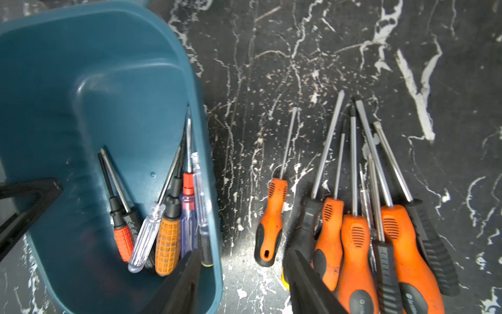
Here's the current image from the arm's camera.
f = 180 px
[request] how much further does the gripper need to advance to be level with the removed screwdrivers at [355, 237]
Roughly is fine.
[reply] 48mm
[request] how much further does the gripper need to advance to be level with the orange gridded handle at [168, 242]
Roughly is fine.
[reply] 68mm
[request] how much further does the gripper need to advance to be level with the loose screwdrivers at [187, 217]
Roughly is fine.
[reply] 76mm
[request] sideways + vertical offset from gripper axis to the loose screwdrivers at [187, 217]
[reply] 60mm to the left, 46mm down
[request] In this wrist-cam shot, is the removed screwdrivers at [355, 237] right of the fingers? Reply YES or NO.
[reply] YES
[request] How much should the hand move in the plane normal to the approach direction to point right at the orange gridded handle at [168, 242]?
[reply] 82mm to the left, 70mm down
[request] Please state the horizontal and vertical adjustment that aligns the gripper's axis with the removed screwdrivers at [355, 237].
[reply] 97mm to the right, 38mm down
